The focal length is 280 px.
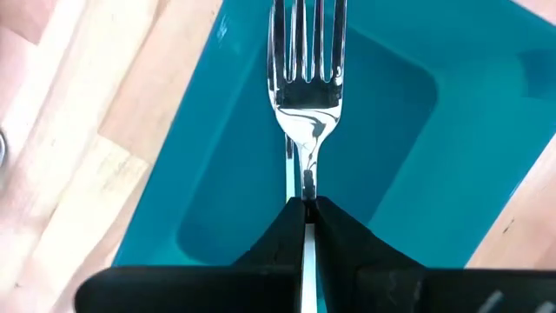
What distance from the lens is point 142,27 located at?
0.499 feet

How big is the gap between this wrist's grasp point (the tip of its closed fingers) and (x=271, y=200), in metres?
0.065

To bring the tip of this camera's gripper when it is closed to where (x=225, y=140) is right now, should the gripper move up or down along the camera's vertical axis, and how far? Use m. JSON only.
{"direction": "up", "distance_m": 0.030}

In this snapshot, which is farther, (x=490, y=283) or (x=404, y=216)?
(x=404, y=216)

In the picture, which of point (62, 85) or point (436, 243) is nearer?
point (62, 85)

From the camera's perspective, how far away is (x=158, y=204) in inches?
6.69

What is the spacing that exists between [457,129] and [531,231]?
0.091m

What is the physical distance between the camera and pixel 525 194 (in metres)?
0.180

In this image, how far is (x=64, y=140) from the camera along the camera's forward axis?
162 mm

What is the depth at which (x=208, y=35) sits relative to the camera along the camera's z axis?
6.07 inches

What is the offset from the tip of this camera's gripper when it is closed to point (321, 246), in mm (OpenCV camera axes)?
(2, 8, -24)

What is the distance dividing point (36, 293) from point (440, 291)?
23.7cm

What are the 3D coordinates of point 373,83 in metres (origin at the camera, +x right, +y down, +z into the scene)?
(0.053, -0.044, 0.162)

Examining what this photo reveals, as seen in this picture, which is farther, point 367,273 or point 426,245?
point 426,245

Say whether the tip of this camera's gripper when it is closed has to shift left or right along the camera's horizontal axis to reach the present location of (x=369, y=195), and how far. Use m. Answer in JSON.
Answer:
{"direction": "right", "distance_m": 0.045}

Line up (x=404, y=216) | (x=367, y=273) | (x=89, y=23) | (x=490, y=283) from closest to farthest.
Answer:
(x=490, y=283), (x=367, y=273), (x=89, y=23), (x=404, y=216)

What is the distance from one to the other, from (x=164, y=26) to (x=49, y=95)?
7.6 centimetres

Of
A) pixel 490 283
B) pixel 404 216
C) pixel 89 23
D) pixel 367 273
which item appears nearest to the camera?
pixel 490 283

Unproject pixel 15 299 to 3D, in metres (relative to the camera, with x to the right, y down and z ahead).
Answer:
(-0.168, 0.089, 0.177)

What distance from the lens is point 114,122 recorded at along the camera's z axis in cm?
16.1

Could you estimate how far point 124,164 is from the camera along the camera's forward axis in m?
0.166

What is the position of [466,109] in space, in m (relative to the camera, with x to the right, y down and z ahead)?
(0.111, -0.029, 0.167)

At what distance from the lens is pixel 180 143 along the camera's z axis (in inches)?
6.48

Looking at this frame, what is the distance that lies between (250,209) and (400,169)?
0.095 m

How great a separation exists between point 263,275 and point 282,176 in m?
0.135

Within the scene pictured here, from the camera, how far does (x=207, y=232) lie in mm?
173

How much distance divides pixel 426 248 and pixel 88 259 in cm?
21.7
